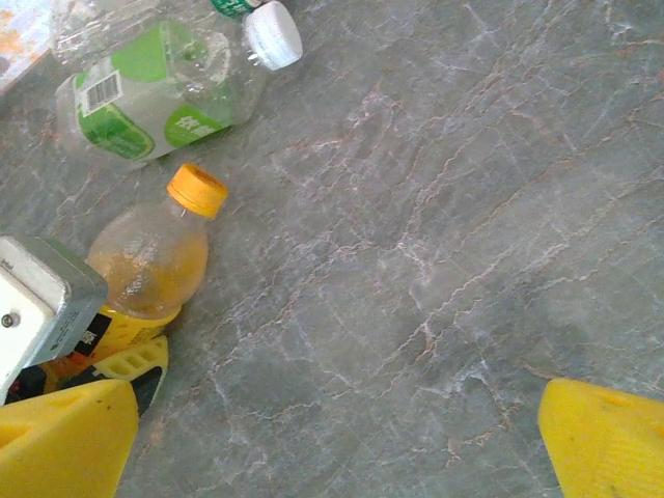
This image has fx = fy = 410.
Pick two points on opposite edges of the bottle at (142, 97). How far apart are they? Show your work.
Actual span ≈ 16.1 cm
Endpoints: (58, 134), (296, 30)
Apparent span = √((296 − 58)² + (134 − 30)²) = 260 px
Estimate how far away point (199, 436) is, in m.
0.26
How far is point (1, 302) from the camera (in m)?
0.15
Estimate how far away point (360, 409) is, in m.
0.22
